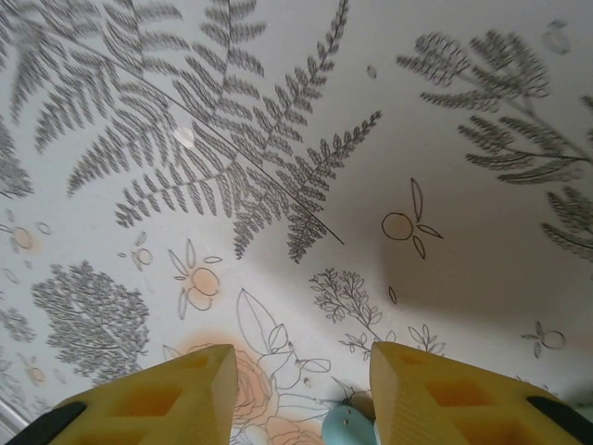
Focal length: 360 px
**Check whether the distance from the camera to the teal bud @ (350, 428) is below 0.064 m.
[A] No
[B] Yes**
[A]

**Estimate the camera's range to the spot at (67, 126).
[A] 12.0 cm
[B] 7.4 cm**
[A]

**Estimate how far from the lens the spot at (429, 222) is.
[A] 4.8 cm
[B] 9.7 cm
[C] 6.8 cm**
[B]

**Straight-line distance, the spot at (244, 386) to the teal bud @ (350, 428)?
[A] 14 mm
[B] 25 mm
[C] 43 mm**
[C]

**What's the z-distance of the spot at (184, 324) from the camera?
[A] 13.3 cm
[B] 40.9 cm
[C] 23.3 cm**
[A]

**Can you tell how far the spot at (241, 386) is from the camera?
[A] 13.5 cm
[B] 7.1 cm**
[A]

